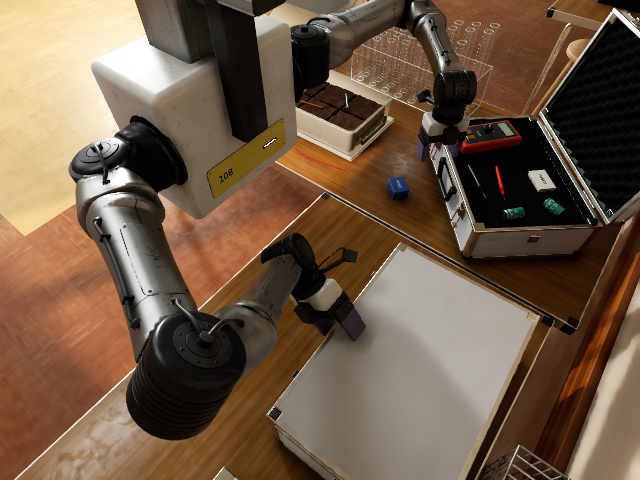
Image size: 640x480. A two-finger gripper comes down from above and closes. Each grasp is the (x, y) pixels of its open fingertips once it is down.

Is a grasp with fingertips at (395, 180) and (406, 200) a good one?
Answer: Yes

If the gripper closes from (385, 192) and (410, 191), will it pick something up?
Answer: Yes

